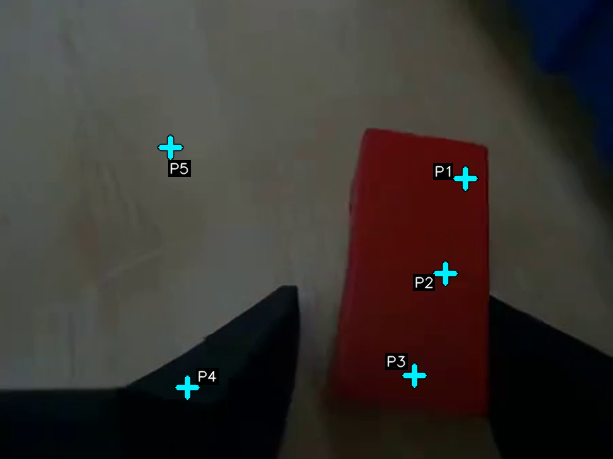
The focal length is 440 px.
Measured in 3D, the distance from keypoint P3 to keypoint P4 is 0.043m.
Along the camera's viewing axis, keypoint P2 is 0.090m out.
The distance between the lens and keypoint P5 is 0.135m.
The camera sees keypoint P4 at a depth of 0.062m.
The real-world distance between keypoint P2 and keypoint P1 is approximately 0.023m.
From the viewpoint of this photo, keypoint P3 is 0.083m away.
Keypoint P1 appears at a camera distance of 0.097m.
